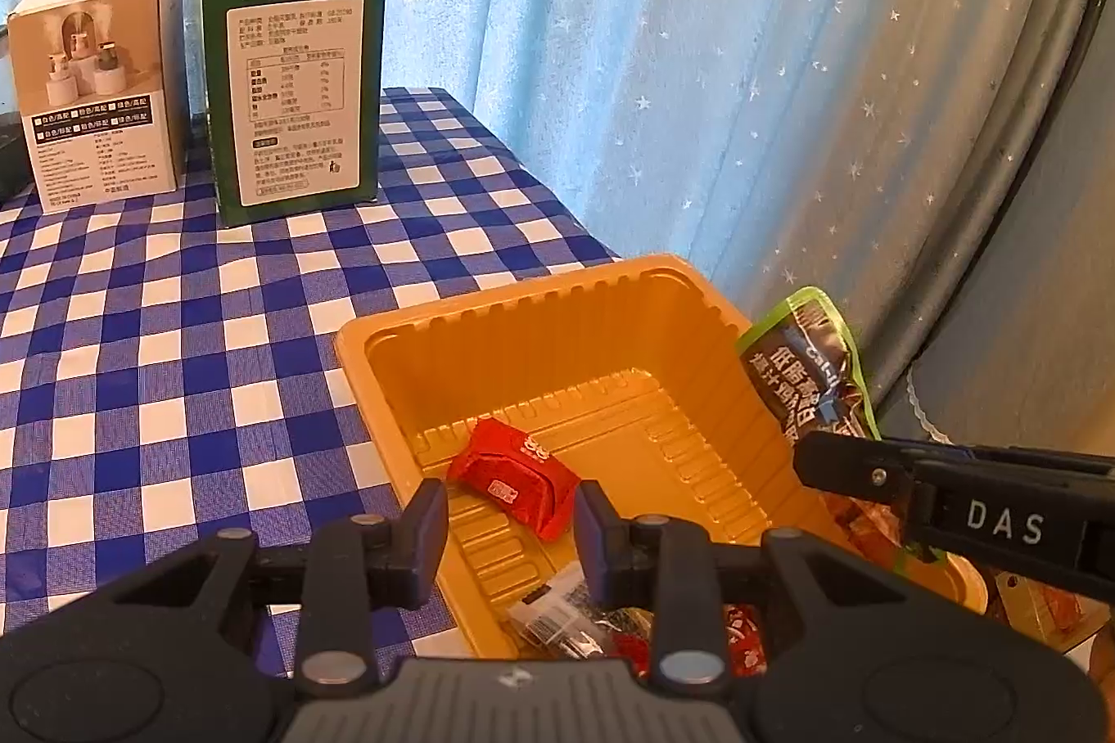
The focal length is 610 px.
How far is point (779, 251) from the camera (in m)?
1.086
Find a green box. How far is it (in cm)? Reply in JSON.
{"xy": [291, 16], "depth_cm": 34.2}
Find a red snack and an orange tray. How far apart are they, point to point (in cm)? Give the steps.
Red snack: pixel (499, 463), depth ≈ 28.2 cm
Orange tray: pixel (618, 363), depth ≈ 36.9 cm
Gap in the image plane ≈ 8.3 cm
Depth gap = 36.9 − 28.2 = 8.7 cm
Distance = √(gap in the image plane² + depth gap²) = √(8.3² + 8.7²) = 12.0 cm
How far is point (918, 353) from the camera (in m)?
1.058
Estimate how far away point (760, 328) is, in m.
0.214
